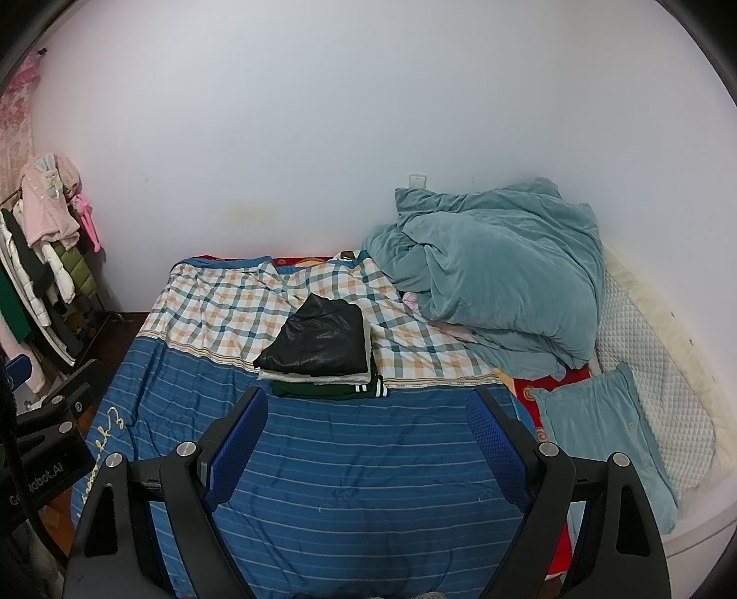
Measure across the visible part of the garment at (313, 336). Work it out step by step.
True size ≈ 25.3 cm
Edge pixels: (309, 375), (319, 296)
Size in pixels = √((319 - 309)² + (375 - 296)²) = 80 px
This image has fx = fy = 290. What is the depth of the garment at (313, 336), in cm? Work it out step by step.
Depth = focal length × true size / size in pixels = 290 × 25.3 / 80 = 91.7 cm
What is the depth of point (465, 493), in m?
0.656
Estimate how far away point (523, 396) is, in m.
0.919
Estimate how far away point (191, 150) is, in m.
1.045
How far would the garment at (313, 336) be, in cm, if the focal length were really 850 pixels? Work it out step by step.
Depth = focal length × true size / size in pixels = 850 × 25.3 / 80 = 268.8 cm
